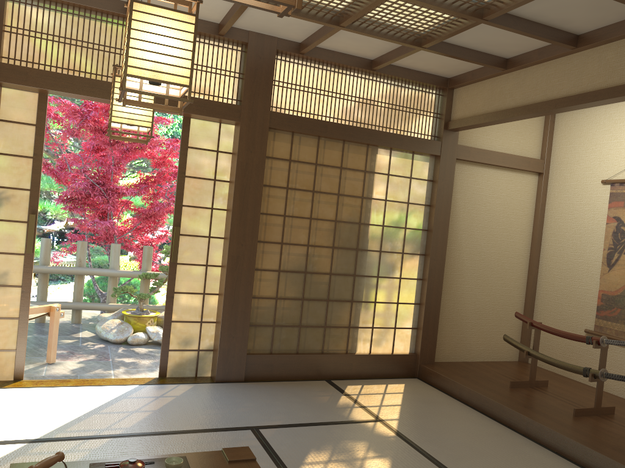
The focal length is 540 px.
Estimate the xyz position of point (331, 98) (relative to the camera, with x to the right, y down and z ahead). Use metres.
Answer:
(0.18, -1.25, 4.96)

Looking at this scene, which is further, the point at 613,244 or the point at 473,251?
the point at 473,251

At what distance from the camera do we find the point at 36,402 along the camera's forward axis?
12.4 feet

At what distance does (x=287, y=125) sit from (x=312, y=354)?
2.10 m

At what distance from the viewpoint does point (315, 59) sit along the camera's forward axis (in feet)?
15.9

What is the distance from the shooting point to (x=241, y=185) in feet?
15.1

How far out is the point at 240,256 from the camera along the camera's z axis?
182 inches

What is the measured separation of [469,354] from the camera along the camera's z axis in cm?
574

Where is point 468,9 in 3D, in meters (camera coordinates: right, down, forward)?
(1.02, -1.48, 3.56)

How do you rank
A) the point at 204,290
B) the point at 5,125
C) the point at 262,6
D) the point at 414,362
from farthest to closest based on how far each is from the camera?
the point at 414,362
the point at 204,290
the point at 5,125
the point at 262,6

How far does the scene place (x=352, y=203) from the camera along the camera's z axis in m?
5.12

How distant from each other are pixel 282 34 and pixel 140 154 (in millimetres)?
4440

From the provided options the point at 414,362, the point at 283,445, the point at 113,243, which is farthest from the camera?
the point at 113,243

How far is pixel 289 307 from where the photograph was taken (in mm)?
4934

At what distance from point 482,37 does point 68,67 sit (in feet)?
10.4

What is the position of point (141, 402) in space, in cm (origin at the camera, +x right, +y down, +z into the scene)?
(-125, 124, 397)

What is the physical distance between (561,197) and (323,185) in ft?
8.66

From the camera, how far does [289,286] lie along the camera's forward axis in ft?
16.1

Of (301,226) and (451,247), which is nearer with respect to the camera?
(301,226)

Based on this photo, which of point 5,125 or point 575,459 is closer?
point 575,459

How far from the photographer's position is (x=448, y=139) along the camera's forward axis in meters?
5.38

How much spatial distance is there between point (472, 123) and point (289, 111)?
5.55 feet

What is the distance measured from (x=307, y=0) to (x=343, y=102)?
1.42 meters
